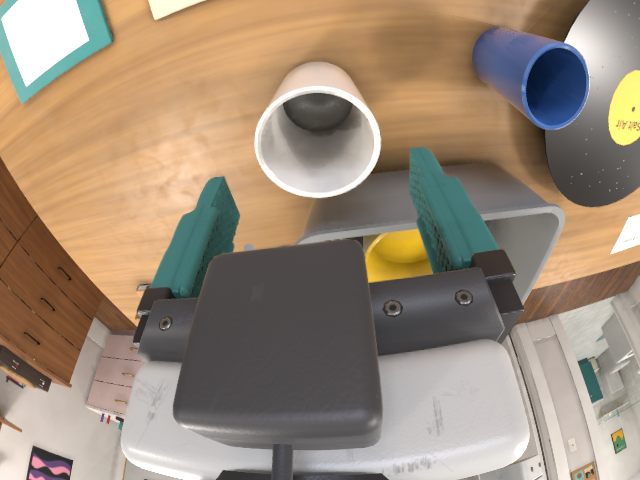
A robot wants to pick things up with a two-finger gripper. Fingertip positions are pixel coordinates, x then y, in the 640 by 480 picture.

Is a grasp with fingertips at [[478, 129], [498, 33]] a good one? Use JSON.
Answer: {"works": false, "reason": "slips"}

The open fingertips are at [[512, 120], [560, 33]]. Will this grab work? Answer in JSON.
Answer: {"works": true}

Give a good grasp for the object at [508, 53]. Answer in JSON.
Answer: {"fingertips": [[515, 122], [552, 27]]}

